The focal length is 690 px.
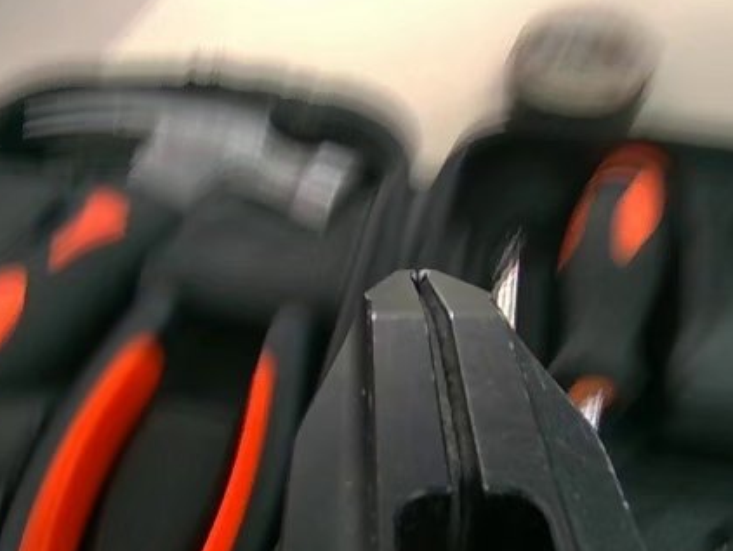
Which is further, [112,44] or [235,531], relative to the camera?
[112,44]

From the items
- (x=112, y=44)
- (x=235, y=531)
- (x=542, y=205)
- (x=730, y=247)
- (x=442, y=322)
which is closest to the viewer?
(x=442, y=322)

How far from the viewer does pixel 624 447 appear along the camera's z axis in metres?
0.15

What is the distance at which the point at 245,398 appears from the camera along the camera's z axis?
0.15 metres

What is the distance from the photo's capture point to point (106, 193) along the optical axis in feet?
0.62

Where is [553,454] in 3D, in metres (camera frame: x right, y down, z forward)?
(0.017, 0.016, 0.063)

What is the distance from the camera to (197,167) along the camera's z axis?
0.20 meters

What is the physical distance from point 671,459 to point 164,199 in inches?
5.56

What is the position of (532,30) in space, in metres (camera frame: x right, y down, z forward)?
(0.063, -0.093, 0.258)

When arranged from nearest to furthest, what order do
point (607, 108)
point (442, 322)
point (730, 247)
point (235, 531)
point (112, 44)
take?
point (442, 322) < point (235, 531) < point (730, 247) < point (607, 108) < point (112, 44)

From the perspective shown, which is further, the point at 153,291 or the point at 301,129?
the point at 301,129

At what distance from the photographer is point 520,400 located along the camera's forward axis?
0.219 ft

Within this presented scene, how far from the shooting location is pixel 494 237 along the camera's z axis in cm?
18.6

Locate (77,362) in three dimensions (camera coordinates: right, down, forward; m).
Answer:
(-0.068, 0.020, 0.160)

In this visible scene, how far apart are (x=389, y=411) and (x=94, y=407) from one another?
102mm

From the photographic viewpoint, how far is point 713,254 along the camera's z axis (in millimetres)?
169

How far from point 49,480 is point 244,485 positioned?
0.04 meters

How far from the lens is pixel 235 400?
15.6 centimetres

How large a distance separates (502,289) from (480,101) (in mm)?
101

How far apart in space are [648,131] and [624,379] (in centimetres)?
8.7

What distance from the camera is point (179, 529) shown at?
5.37 inches

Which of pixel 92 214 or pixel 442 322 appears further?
pixel 92 214

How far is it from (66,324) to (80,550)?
0.172 ft
